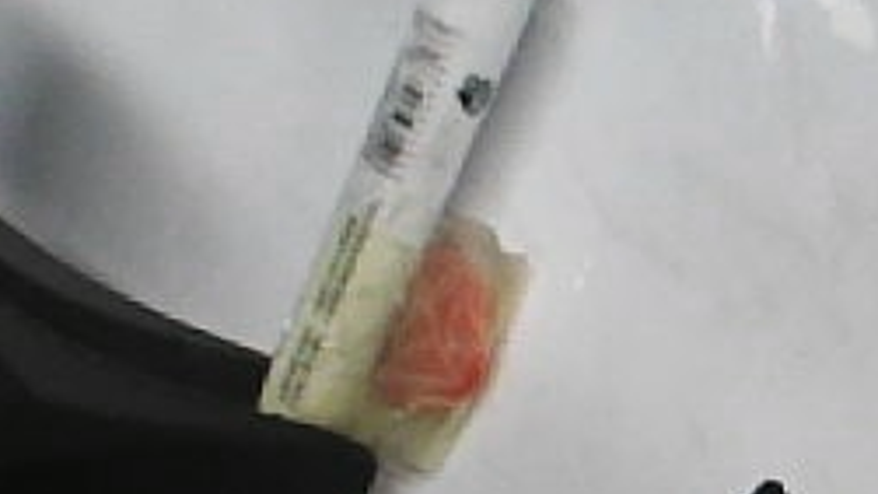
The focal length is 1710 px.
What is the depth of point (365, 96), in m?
0.301
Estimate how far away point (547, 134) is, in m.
0.278
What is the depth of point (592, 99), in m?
0.272
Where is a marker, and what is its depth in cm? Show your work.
Pixel: (466, 29)
Edge pixels: (361, 150), (452, 186)
Apparent span = sqrt((452 - 361)**2 + (186 - 150)**2) = 98 px
Actual span ~ 1.5 cm
Depth = focal length * actual span / apparent span = 1710 * 1.5 / 98 = 26.2 cm
